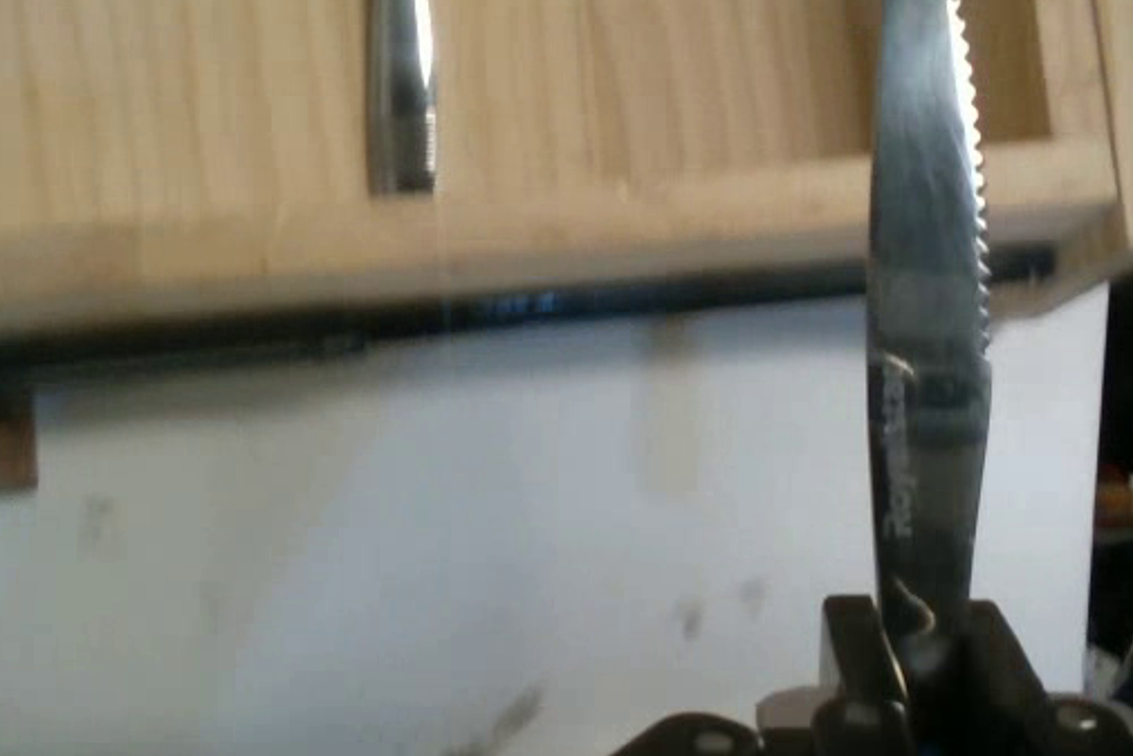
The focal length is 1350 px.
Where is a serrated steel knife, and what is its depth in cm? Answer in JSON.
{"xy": [927, 386], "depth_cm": 16.8}
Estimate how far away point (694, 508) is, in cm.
42.3
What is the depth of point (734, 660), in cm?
41.8
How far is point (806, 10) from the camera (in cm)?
41.8
